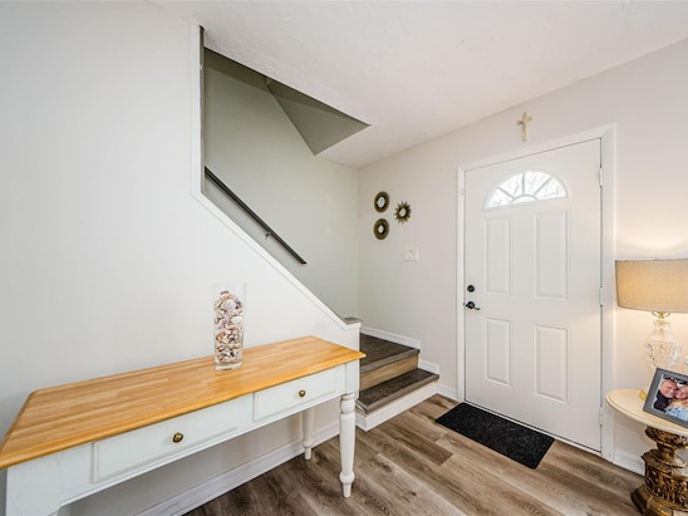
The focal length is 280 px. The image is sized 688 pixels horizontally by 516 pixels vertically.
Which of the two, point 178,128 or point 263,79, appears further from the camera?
point 263,79

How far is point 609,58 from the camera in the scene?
1.56 m

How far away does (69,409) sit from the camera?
38.3 inches

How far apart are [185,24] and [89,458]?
6.18 ft

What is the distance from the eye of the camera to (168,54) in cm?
144

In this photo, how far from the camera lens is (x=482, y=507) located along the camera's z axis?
4.53ft

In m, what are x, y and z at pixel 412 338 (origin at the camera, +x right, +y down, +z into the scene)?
(0.71, 0.82, 2.81)

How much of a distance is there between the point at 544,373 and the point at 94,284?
2684 mm

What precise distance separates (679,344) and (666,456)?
55 cm

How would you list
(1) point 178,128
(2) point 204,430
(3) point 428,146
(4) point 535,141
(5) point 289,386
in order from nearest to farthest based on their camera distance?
1. (2) point 204,430
2. (5) point 289,386
3. (1) point 178,128
4. (4) point 535,141
5. (3) point 428,146

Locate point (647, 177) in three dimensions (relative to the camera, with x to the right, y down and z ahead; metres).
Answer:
(1.76, -0.47, 1.52)

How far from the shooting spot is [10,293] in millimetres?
1118

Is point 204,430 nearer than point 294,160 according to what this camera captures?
Yes

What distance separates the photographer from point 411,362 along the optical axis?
2676mm

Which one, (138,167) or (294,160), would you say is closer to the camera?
(138,167)

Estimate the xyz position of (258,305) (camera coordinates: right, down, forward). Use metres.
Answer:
(-0.49, 0.28, 1.66)

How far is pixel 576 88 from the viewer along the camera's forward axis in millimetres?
1773

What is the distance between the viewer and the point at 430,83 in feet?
6.06

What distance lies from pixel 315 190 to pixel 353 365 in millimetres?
2182

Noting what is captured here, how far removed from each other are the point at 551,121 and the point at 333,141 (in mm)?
1823

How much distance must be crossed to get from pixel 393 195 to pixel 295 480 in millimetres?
2536

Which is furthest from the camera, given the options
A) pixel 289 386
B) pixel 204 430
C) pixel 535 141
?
pixel 535 141

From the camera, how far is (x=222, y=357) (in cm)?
127
